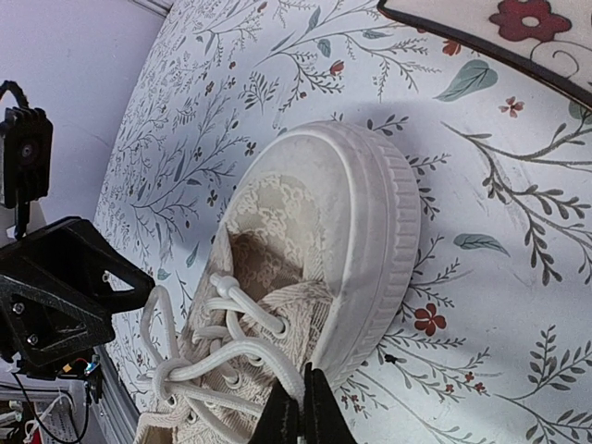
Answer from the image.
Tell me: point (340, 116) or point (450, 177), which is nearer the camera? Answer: point (450, 177)
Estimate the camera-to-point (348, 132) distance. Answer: about 4.6 in
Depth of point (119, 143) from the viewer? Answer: about 21.3 in
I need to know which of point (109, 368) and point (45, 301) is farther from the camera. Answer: point (109, 368)
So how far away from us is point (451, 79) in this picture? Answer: about 5.3 in
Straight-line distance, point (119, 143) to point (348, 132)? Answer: about 22.6 in
